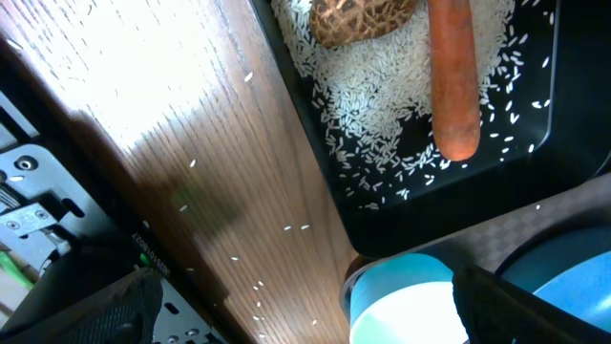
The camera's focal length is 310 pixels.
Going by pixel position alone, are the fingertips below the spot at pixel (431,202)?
yes

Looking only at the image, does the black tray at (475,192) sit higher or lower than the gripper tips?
higher

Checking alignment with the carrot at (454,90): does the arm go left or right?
right

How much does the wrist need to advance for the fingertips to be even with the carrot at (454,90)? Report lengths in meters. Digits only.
0.114

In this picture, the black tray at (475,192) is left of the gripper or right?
right

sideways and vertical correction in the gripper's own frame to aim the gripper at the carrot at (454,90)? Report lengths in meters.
right 0.087 / up 0.036

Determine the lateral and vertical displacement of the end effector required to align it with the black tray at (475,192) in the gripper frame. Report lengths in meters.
right 0.132 / down 0.048

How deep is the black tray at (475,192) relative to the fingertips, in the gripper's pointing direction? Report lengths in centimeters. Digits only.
14.0

